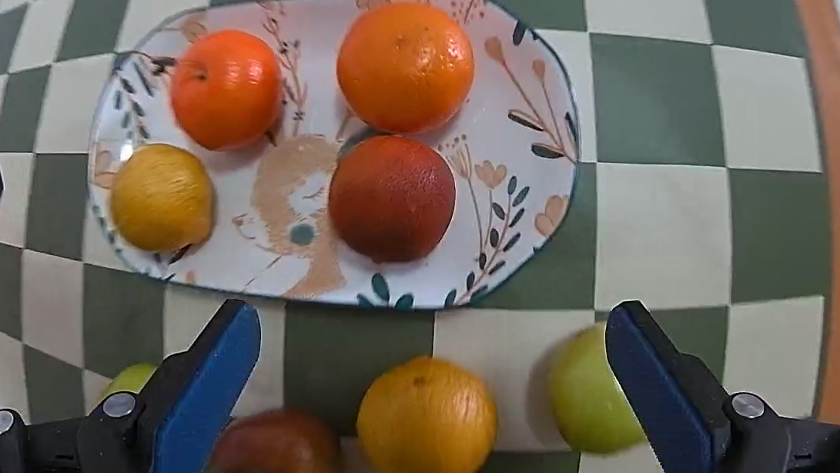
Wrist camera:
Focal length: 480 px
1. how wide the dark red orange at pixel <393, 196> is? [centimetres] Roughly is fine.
Around 5 centimetres across.
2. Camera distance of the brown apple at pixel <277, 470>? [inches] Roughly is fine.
Estimated at 7 inches.
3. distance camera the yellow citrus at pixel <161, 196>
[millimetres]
Close to 193 millimetres.
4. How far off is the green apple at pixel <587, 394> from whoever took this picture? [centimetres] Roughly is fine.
Looks like 18 centimetres.
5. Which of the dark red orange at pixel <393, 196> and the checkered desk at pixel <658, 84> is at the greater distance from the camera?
The checkered desk is the farther one.
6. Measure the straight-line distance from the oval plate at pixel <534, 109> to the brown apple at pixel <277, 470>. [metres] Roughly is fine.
Approximately 0.21 metres.
